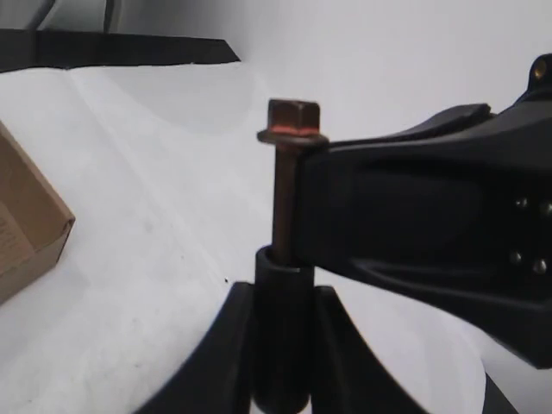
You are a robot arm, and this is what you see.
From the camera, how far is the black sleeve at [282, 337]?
Approximately 106 mm.

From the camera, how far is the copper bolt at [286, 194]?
Approximately 104 mm.

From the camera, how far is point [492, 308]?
Approximately 98 mm.

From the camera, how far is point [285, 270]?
Approximately 105 mm.

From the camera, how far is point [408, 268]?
Approximately 99 mm.

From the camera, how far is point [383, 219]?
Approximately 98 mm.

